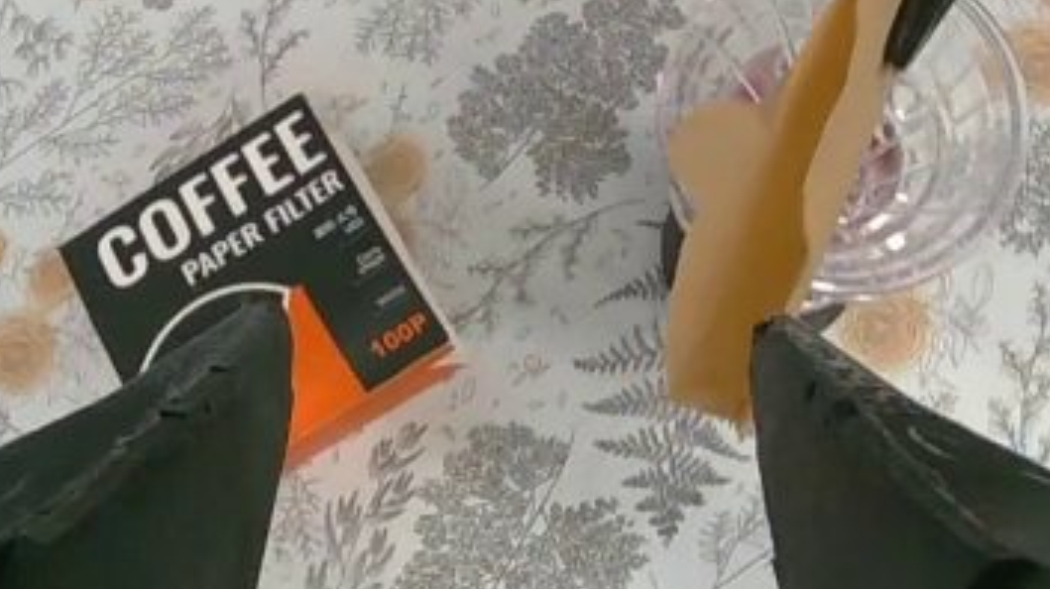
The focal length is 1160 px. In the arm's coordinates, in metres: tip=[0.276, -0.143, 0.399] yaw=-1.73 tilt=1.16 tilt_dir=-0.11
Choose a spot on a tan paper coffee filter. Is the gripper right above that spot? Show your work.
Tan paper coffee filter: pixel (768, 179)
Spot straight below the gripper: (617, 480)
Offset right in the picture ≈ 0.036 m
Offset up in the picture ≈ 0.030 m
Picture right, in the arm's axes = (cos(yaw), sin(yaw)) = (cos(-1.73), sin(-1.73)) = (-0.159, -0.987)
Picture up, in the arm's axes = (-sin(yaw), cos(yaw)) = (0.987, -0.159)
Move = offset right × picture right + offset up × picture up = 0.036 × (-0.159, -0.987) + 0.030 × (0.987, -0.159) = (0.024, -0.040) m
New position = tip + move = (0.276, -0.143) + (0.024, -0.040) = (0.300, -0.183) m
Distance to move = √(0.024² + (-0.040)²) = 0.047 m
Lined up (within 0.02 m)? 0.047 ≥ 0.02, so no
